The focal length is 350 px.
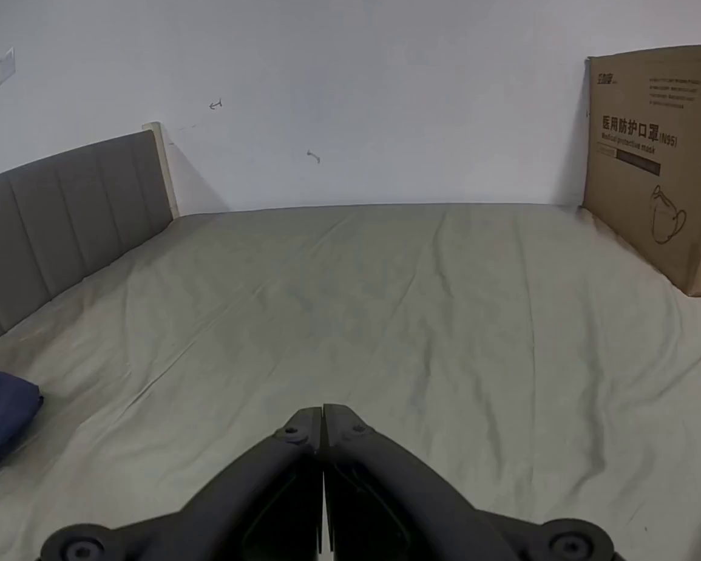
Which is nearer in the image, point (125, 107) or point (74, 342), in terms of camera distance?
point (74, 342)

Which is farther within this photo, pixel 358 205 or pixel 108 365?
pixel 358 205

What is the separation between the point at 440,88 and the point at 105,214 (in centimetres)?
109.1

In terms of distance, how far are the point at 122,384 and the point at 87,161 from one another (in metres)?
0.75

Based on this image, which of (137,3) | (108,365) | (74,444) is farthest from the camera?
(137,3)

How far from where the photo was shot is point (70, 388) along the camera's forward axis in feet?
1.31

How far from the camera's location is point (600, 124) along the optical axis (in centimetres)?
80.1

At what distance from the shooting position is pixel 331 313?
560 mm

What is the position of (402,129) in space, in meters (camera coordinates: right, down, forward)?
(0.167, -0.467, 0.998)

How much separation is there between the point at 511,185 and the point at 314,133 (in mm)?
665

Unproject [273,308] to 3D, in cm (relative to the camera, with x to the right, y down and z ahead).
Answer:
(-13.2, 4.9, 58.4)

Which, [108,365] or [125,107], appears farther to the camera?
[125,107]

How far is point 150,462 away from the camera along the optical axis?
30.9 centimetres

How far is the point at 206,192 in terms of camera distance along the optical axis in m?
1.20

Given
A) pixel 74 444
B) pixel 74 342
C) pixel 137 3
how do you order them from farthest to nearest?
pixel 137 3
pixel 74 342
pixel 74 444

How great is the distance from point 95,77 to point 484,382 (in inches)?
65.53

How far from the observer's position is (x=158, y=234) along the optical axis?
1.05 metres

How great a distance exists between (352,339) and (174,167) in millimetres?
1077

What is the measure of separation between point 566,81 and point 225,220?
3.995 ft

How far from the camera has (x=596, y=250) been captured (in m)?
0.69

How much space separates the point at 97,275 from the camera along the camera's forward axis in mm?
785

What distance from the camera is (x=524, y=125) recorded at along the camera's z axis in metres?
0.93

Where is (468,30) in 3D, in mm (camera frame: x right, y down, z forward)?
(367, -736, 815)
